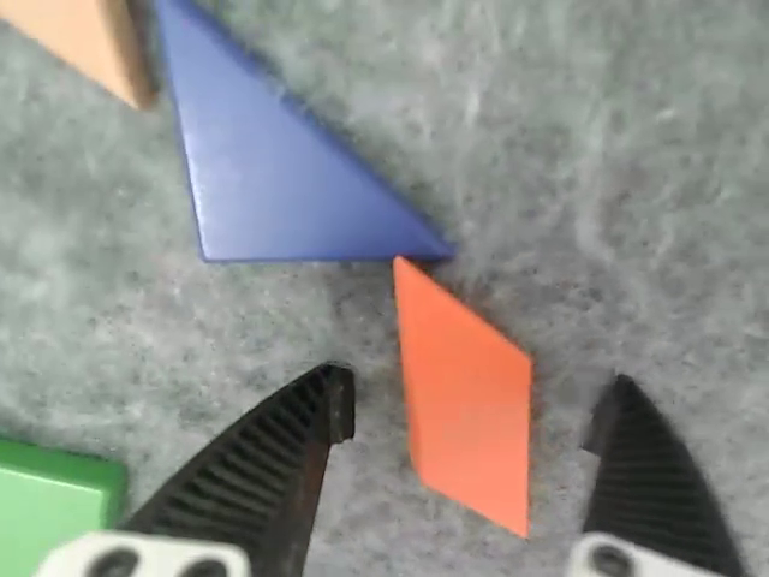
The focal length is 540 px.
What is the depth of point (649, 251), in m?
0.110
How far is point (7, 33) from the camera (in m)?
0.095
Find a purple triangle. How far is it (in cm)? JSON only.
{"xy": [269, 182], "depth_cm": 9.8}
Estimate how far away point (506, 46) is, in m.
0.096
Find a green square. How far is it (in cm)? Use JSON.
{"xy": [49, 504], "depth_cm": 11.9}
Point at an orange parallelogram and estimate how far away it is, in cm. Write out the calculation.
Position in the image: (463, 392)
Edges: (406, 402), (531, 391)
Apparent size = √((531 - 406)² + (402 - 391)²) = 125 px
Physical size ≈ 2.6 cm
Depth = focal length × physical size / apparent size = 540 × 2.6 / 125 = 11.2 cm
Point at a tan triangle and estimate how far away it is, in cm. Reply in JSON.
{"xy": [89, 41], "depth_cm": 8.9}
